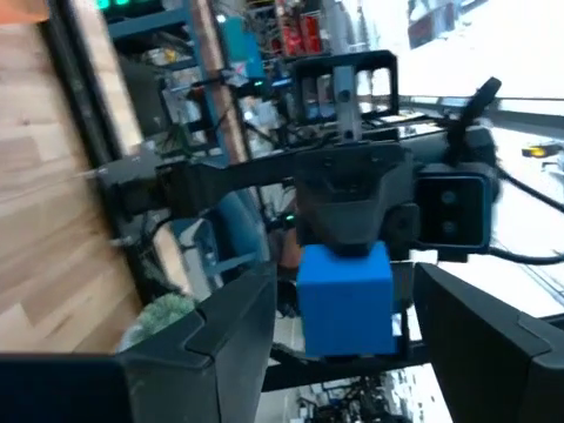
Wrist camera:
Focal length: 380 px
Given the cube at (343, 297) and the surface at (165, 194), the farther one from the lens is the surface at (165, 194).
The camera's distance to the surface at (510, 47) is greater than its distance to the surface at (223, 74) by 138.9 centimetres.
Comparing the surface at (196, 200) and the surface at (194, 111), the more distant object is the surface at (194, 111).
